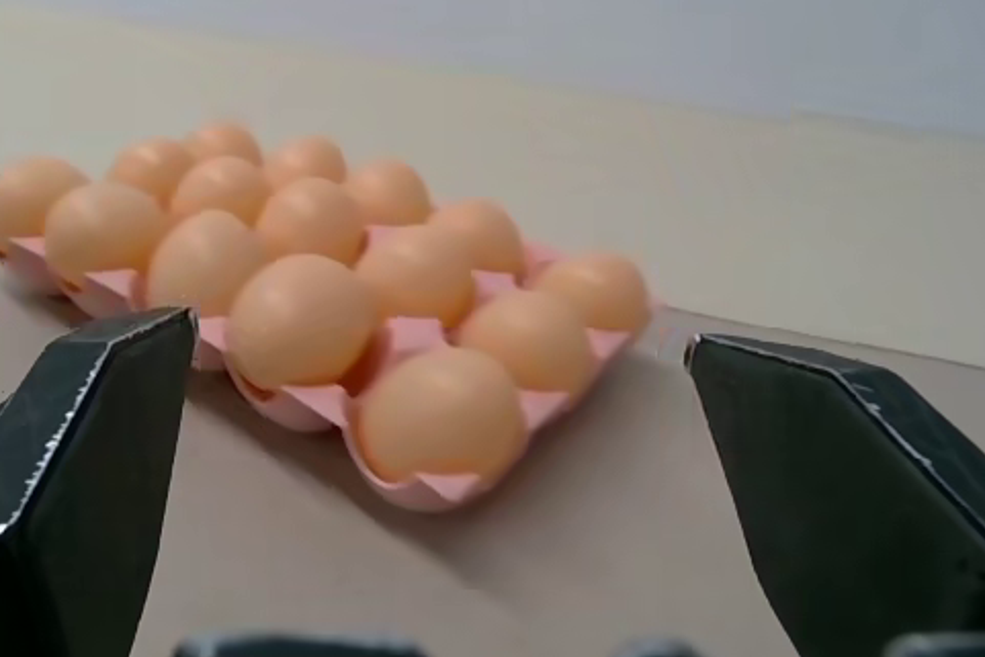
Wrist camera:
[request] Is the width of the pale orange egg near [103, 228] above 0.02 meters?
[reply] Yes.
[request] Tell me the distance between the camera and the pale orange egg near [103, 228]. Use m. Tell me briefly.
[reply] It's 0.270 meters away.
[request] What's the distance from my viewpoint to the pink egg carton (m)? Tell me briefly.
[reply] It's about 0.266 meters away.
